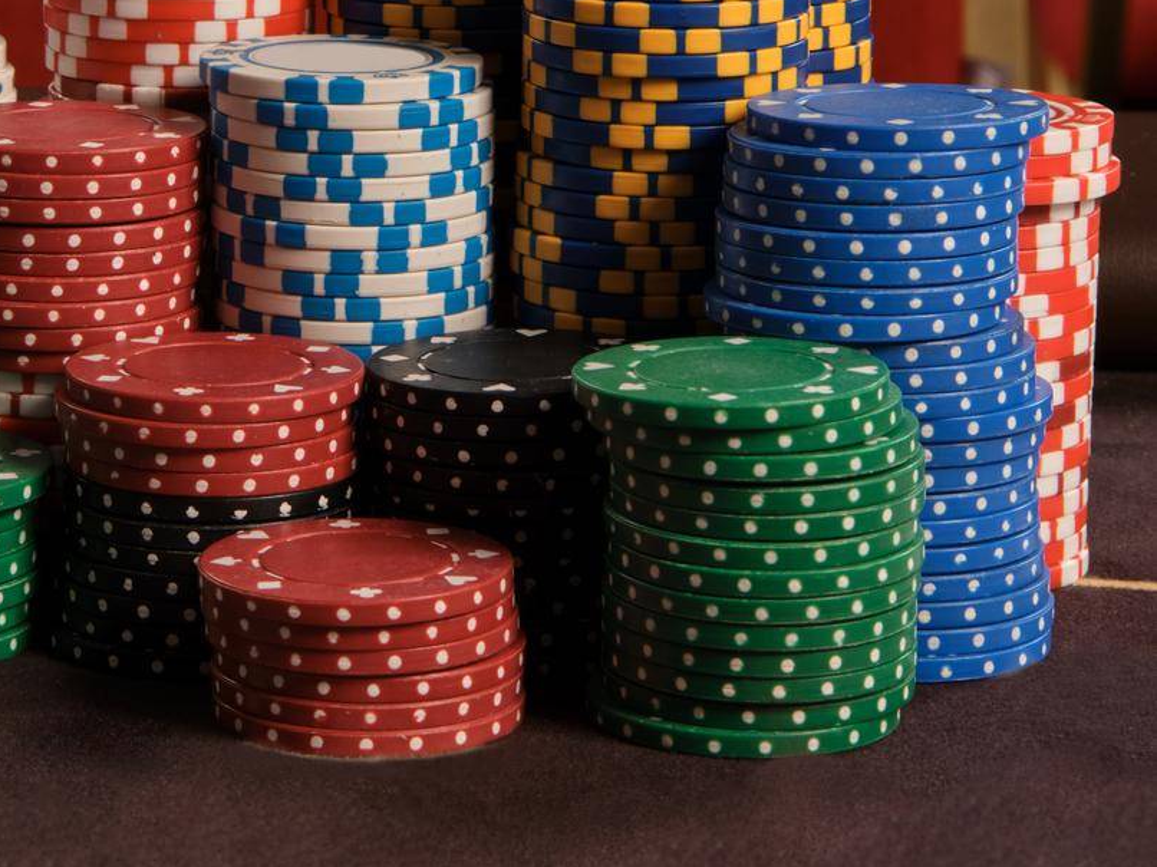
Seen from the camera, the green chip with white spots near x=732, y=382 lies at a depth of 53.7 centimeters.
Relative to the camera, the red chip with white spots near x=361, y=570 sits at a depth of 53.9 centimeters.
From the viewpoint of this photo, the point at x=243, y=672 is 52.2 centimeters away.
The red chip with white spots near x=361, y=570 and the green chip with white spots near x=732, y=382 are 5.1 centimeters apart.
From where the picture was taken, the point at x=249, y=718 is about 52.1 centimeters away.
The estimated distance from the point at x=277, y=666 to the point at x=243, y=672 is 0.6 centimeters.
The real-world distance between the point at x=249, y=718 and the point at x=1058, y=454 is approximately 12.5 centimeters.
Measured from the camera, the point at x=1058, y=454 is 58.3 centimeters away.
